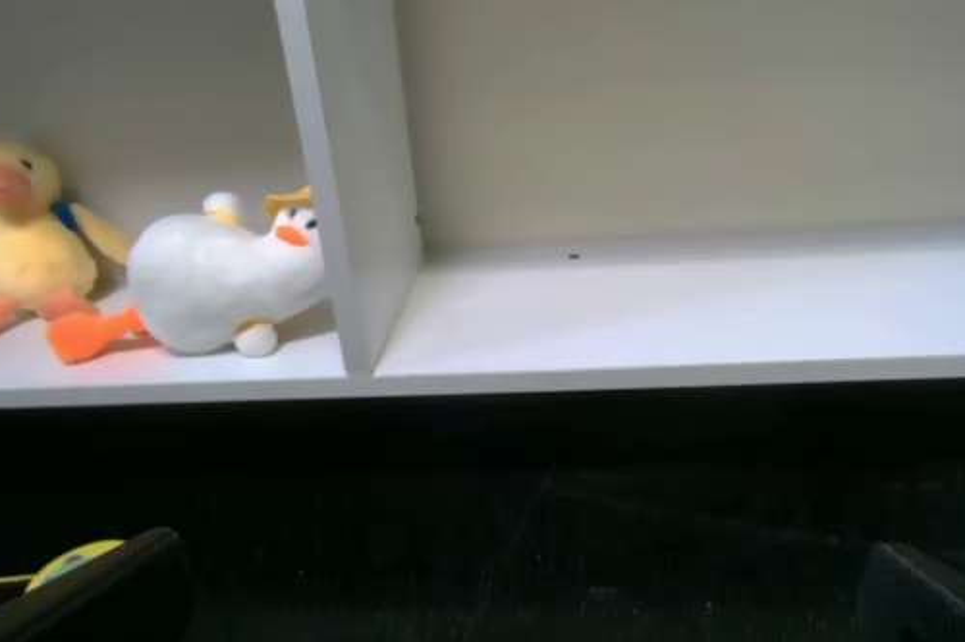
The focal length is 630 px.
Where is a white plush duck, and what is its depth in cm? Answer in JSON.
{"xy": [226, 280], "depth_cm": 33.0}
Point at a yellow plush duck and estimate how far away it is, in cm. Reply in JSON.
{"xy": [37, 263], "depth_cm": 40.9}
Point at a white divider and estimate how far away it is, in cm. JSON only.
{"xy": [336, 31], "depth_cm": 28.5}
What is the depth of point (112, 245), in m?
0.452
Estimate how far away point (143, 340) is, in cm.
37.3
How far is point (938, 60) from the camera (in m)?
0.427
